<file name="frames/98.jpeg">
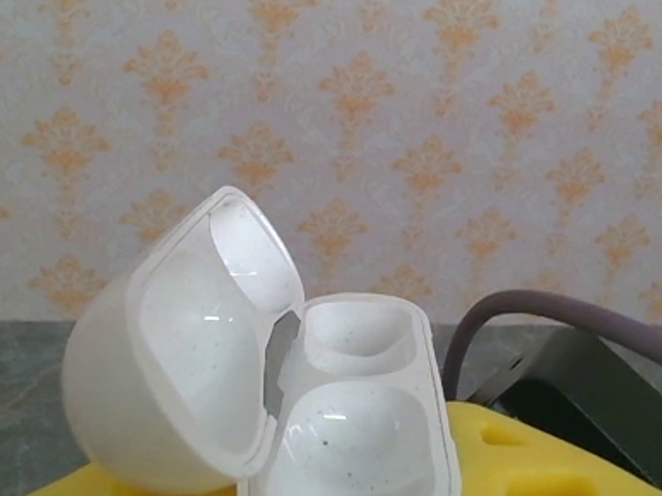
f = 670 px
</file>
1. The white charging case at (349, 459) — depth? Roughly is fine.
Approximately 70 mm
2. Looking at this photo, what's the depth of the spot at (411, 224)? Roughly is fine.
Approximately 589 mm
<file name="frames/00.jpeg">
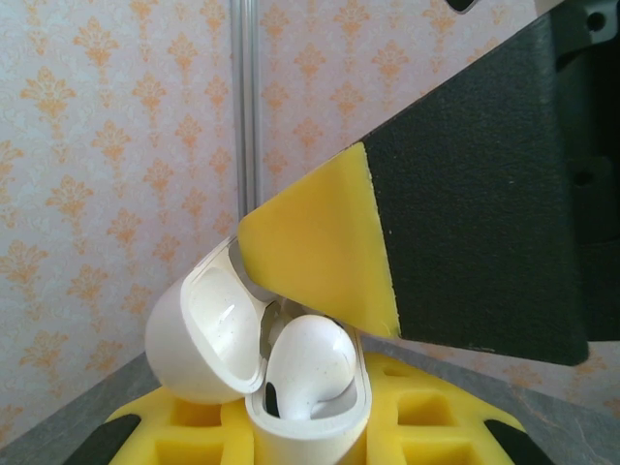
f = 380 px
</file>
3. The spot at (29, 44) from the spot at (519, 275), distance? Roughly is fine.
Approximately 526 mm
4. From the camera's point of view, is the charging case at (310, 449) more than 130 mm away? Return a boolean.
False
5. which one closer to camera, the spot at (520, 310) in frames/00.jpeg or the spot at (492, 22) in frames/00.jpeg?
The spot at (520, 310) in frames/00.jpeg
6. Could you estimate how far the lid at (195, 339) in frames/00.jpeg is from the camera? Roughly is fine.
Approximately 56 mm
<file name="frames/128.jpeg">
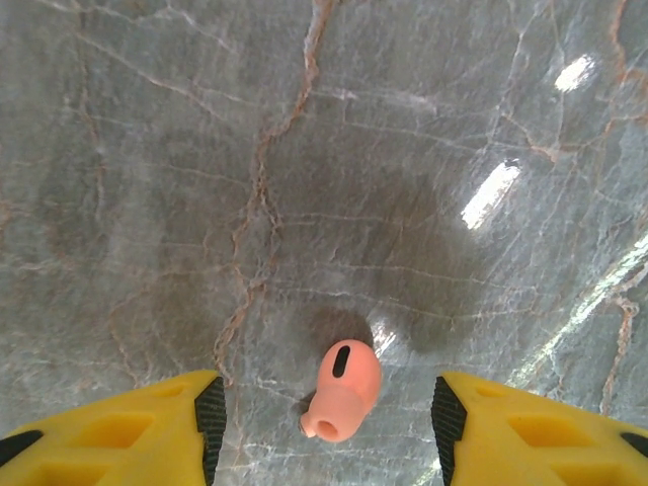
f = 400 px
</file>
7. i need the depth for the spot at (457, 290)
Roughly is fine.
Approximately 94 mm
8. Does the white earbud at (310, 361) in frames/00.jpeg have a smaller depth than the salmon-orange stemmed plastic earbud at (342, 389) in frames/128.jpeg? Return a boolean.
True
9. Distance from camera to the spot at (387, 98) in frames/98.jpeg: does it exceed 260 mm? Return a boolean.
True
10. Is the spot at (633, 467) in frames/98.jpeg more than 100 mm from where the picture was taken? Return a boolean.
True
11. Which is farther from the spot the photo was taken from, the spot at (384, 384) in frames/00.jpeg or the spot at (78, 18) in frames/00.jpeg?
The spot at (78, 18) in frames/00.jpeg
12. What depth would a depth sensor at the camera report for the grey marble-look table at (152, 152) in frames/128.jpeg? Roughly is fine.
Approximately 78 mm
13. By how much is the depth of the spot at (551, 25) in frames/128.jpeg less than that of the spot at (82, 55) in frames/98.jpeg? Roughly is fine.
398 mm
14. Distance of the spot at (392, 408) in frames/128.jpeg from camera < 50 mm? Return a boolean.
False
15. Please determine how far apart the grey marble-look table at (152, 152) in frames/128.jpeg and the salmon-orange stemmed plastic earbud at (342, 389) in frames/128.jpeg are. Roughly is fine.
Approximately 66 mm
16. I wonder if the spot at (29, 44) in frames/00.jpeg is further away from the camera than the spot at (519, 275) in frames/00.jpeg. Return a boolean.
True
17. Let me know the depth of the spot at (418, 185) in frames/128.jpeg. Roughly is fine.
Approximately 83 mm
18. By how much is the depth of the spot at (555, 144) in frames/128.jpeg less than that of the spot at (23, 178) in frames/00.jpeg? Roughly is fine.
350 mm
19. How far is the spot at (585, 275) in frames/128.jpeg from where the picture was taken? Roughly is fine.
Approximately 93 mm
